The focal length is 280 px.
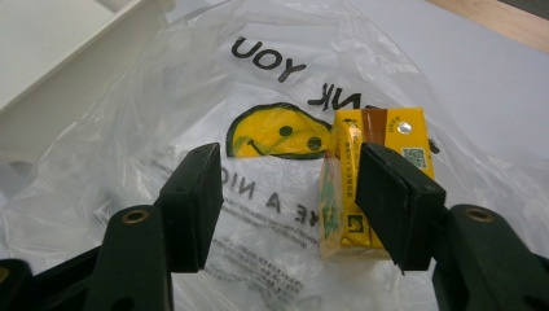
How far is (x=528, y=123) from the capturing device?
9.09 inches

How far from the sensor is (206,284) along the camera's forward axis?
0.661 ft

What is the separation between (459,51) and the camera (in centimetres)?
26.5

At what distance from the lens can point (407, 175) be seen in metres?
0.078

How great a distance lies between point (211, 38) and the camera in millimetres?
208

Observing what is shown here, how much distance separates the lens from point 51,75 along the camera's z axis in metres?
0.190

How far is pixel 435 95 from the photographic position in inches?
9.53

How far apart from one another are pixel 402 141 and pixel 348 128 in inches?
0.92

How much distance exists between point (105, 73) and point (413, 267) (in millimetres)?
248

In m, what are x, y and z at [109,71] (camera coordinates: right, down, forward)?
(-0.133, -0.068, 0.226)

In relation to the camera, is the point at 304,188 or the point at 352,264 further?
the point at 304,188

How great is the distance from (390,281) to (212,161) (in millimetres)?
165

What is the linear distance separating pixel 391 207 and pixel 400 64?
0.538 feet

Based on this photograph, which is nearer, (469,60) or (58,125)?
(58,125)

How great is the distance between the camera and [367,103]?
8.65 inches

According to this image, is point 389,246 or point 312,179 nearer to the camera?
point 389,246

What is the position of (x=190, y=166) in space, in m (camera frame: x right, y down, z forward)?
(-0.025, 0.003, 0.085)

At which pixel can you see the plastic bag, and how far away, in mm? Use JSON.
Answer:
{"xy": [196, 130], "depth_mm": 251}
